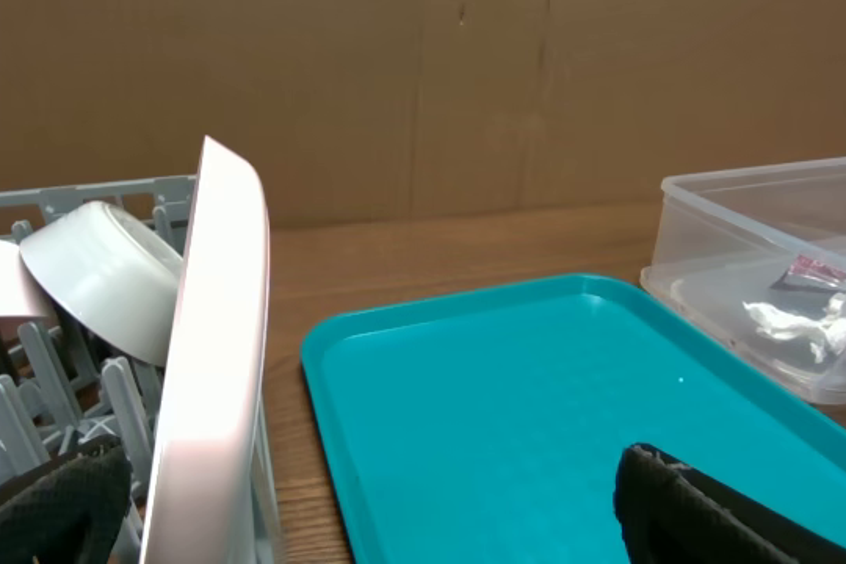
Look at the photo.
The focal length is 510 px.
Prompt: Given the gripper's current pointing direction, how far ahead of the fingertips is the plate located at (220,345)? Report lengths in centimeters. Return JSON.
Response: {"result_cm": 2.7}

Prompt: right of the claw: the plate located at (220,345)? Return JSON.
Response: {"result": false}

